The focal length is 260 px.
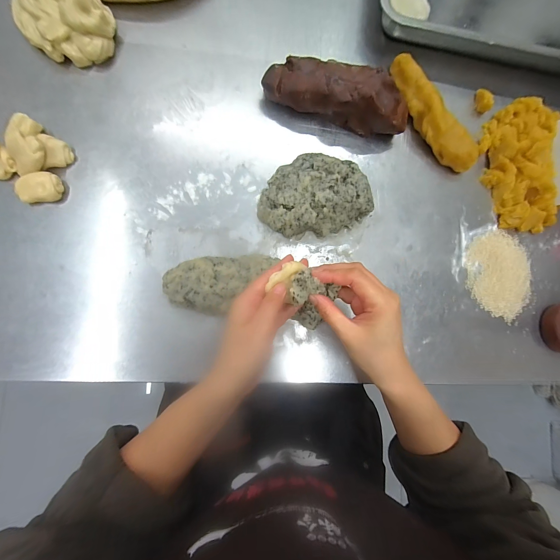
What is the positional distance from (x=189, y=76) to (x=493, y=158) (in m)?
0.451

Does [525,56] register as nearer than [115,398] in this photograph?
Yes

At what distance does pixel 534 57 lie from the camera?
1.257ft

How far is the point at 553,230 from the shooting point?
404 mm

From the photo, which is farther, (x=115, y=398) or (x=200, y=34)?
(x=115, y=398)

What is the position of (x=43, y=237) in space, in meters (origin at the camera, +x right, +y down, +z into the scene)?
(-0.287, -0.052, 0.321)

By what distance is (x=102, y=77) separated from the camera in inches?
13.72

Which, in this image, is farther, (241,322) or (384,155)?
(384,155)

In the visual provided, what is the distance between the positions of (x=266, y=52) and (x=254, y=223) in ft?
0.817

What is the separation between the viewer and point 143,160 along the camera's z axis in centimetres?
34.2

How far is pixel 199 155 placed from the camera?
35.1 centimetres

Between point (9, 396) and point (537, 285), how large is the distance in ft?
5.236

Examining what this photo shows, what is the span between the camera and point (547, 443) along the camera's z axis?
122.6 centimetres

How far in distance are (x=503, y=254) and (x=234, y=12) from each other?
0.521m

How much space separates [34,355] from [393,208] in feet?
1.608

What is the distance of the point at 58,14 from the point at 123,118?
5.37 inches

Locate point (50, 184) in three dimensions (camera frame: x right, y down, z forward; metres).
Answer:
(-0.273, -0.113, 0.313)

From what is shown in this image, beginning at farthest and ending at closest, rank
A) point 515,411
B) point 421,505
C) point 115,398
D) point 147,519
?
point 515,411
point 115,398
point 421,505
point 147,519

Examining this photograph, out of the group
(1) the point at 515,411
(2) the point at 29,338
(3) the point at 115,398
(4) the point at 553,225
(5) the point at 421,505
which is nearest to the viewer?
(5) the point at 421,505

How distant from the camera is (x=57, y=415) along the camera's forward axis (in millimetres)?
1069

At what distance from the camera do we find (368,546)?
0.614ft

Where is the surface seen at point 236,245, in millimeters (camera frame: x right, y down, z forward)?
(-57, -45, 348)

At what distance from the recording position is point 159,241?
13.16 inches
